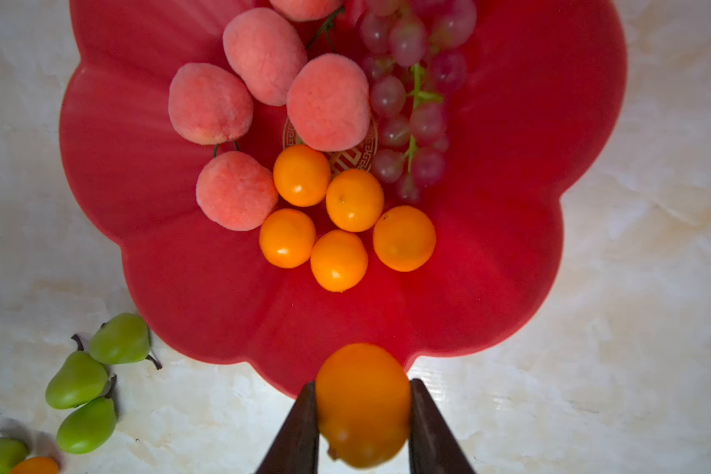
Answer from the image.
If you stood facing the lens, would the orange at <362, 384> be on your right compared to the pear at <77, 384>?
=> No
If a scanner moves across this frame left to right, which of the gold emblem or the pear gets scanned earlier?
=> The pear
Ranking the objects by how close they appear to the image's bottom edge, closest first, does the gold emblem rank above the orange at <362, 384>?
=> No
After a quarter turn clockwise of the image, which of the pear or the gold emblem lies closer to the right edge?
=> The gold emblem
